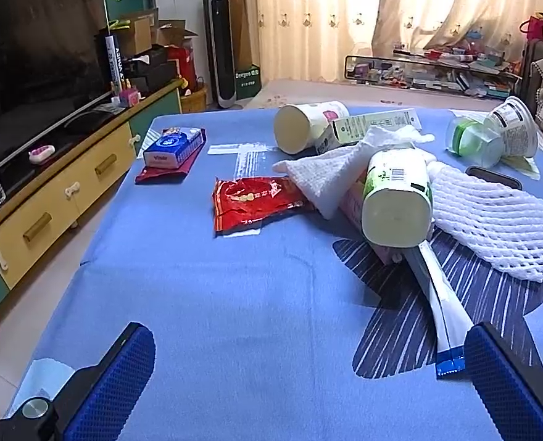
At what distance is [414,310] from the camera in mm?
283

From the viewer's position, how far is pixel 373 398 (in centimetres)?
22.7

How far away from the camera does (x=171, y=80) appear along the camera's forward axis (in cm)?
216.6

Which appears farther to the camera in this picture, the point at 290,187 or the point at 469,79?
the point at 469,79

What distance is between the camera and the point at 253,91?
8.913ft

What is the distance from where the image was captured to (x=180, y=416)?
22.7 centimetres

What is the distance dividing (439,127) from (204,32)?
226.8cm

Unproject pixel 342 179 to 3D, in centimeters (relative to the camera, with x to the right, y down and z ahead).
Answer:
(6.5, -3.8, 34.5)

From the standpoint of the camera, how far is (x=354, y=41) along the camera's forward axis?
269.7 centimetres

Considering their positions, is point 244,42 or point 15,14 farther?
point 244,42

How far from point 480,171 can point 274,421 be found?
0.352m

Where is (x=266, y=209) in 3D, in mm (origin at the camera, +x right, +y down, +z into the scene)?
(-5, -12, 396)

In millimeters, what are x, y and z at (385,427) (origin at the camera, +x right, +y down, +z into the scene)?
(71, 133, 208)

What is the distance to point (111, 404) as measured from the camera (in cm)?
8.3

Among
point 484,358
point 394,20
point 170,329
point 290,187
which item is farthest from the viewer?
point 394,20

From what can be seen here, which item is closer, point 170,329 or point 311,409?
point 311,409

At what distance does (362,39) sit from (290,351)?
2.929 meters

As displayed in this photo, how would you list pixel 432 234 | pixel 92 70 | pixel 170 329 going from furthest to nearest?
pixel 92 70, pixel 432 234, pixel 170 329

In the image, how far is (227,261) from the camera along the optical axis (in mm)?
346

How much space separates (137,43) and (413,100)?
1691 mm

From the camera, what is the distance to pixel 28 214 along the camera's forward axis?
1.273 metres

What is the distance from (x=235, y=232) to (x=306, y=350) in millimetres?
153

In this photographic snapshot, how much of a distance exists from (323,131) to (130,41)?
1892mm
